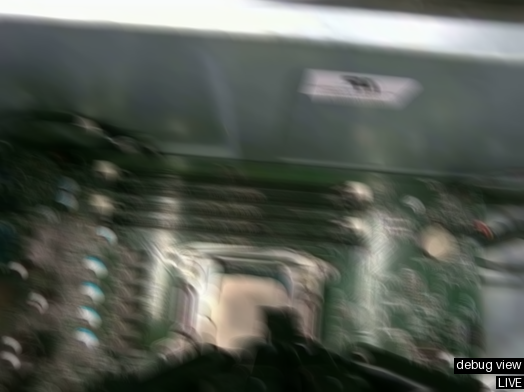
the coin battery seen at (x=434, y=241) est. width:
2.2 cm.
